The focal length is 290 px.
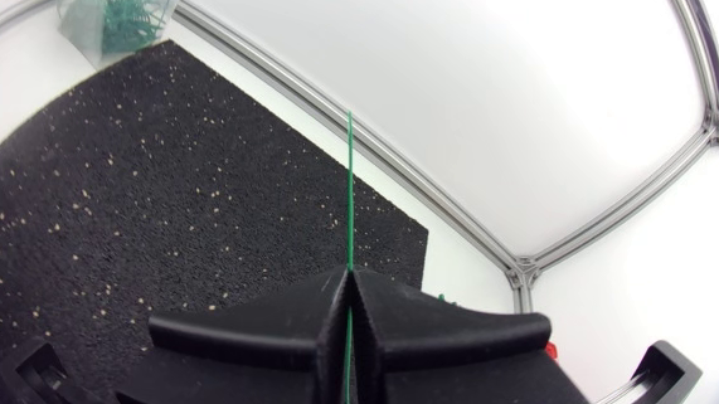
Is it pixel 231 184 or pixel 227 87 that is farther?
pixel 227 87

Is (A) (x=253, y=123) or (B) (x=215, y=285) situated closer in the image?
(B) (x=215, y=285)

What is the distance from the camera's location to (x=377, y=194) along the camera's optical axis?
0.49 meters

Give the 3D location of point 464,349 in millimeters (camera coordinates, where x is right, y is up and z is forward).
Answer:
(16, -23, 38)

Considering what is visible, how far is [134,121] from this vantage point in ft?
0.88

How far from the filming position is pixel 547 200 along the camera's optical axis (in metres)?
0.56

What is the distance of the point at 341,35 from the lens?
45.1 centimetres

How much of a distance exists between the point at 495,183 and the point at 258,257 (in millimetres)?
498

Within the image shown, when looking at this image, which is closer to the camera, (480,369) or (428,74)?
(480,369)

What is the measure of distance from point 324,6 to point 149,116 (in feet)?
1.13

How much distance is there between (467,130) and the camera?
1.683 feet

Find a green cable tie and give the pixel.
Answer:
(350,174)

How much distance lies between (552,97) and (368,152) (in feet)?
1.25

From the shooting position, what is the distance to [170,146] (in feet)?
0.95

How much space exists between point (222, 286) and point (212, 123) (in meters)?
0.23

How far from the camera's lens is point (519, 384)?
0.03 m

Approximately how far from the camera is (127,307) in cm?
18.2

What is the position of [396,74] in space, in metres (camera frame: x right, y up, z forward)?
(0.067, 0.230, 0.480)
